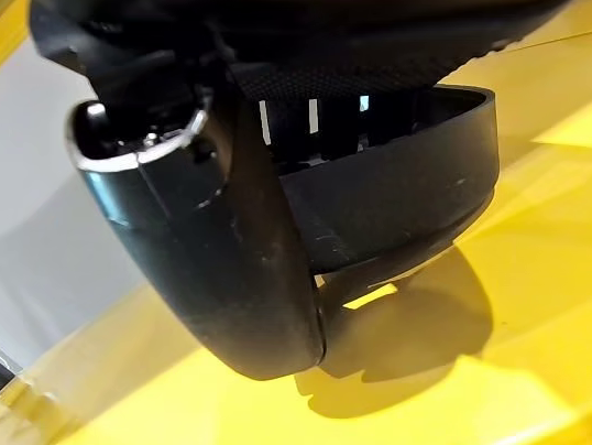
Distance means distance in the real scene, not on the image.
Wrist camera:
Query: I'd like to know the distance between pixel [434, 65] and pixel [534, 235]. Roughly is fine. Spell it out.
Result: Eight centimetres
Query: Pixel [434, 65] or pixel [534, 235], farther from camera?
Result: Pixel [534, 235]
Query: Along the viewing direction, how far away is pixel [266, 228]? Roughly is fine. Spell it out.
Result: Six centimetres
